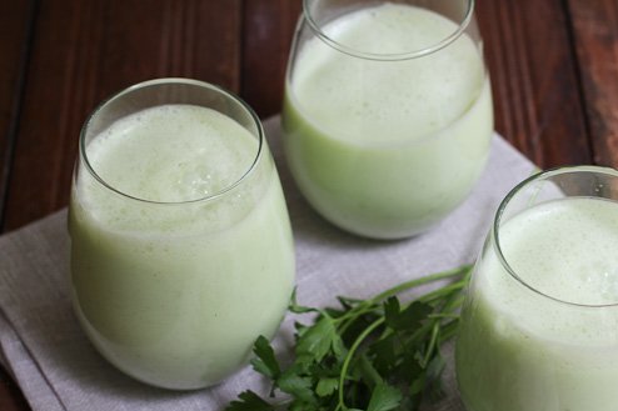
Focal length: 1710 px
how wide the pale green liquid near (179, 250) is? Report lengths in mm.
Approx. 86 millimetres.
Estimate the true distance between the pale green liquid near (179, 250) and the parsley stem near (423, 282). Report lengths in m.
Approx. 0.141 metres.
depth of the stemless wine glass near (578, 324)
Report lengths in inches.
Approx. 24.2 inches.
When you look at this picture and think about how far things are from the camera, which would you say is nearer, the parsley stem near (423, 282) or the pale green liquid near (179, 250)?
The pale green liquid.
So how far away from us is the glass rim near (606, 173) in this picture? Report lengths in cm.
Approx. 65.7 centimetres.
